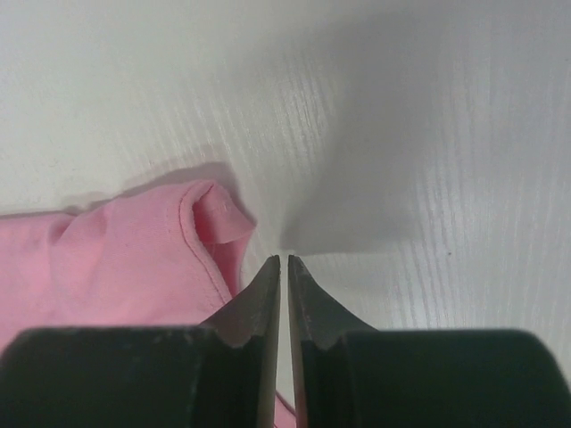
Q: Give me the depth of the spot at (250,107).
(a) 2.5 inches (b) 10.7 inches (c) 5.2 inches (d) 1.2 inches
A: c
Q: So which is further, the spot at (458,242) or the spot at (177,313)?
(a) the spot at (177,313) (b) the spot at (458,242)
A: a
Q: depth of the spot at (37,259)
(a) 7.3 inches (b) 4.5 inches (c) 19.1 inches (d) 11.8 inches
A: a
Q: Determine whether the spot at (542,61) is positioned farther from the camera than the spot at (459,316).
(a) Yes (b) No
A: b
